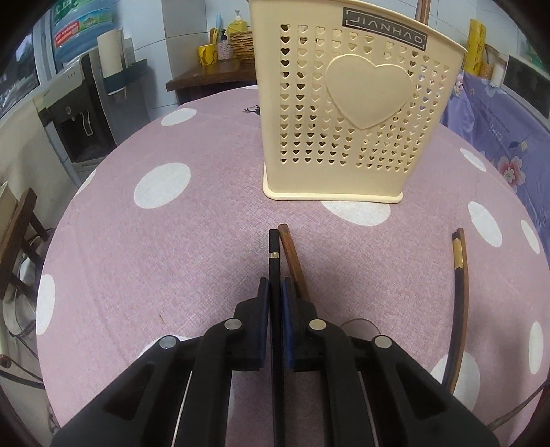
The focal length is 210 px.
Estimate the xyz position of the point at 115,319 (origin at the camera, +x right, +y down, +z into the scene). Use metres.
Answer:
(-0.116, 0.064, 0.110)

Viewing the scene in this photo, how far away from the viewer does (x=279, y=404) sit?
8.4 centimetres

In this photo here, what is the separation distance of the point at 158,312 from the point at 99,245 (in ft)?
0.336

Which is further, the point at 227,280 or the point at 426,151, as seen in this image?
the point at 426,151

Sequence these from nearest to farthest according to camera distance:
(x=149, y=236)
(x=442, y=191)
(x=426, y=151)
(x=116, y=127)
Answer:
1. (x=149, y=236)
2. (x=442, y=191)
3. (x=426, y=151)
4. (x=116, y=127)

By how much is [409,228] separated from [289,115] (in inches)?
5.28

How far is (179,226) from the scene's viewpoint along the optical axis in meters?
0.160

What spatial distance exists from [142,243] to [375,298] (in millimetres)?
182

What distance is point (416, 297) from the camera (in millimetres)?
121

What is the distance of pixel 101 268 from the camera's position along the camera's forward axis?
0.134 m

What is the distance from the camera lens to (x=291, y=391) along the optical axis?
91mm

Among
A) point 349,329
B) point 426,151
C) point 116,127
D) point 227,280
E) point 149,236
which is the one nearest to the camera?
point 349,329

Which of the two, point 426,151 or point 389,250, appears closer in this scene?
point 389,250

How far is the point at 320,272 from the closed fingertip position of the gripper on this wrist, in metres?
0.032

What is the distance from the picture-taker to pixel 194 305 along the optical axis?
122 millimetres

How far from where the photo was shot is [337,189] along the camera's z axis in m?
0.168

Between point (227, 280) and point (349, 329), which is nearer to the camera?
point (349, 329)

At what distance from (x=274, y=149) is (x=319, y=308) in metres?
0.109

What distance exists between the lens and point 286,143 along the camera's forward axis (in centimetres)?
13.5

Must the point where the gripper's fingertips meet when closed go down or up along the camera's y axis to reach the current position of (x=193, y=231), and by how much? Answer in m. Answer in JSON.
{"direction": "up", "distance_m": 0.034}

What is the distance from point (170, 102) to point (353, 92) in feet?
2.837

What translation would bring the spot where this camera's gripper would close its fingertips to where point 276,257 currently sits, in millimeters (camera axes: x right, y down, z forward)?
(1, -18, 4)

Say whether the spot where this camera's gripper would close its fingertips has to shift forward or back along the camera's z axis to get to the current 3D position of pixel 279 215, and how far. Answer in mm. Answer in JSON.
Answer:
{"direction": "forward", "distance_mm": 35}

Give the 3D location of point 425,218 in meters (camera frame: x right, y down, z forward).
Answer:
(0.142, -0.012, 0.164)

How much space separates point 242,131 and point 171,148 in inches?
3.85

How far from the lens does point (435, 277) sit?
12.8 centimetres

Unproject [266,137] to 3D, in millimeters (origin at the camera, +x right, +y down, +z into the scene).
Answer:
(-6, -62, 132)
